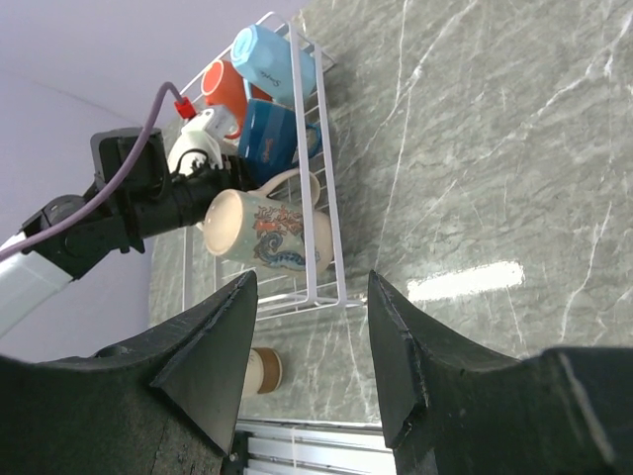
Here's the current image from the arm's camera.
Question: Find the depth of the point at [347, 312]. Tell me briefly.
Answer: From the lens, the point at [347, 312] is about 51.9 cm away.

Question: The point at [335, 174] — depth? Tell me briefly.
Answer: From the viewpoint of this photo, the point at [335, 174] is 58.1 cm away.

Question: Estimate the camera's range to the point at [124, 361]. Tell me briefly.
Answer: The distance from the camera to the point at [124, 361] is 6.7 cm.

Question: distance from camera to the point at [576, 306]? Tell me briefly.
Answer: Along the camera's viewing axis, the point at [576, 306] is 34.9 cm out.

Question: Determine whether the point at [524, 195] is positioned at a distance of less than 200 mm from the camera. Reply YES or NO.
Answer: NO

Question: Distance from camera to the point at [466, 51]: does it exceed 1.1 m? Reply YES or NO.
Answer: NO

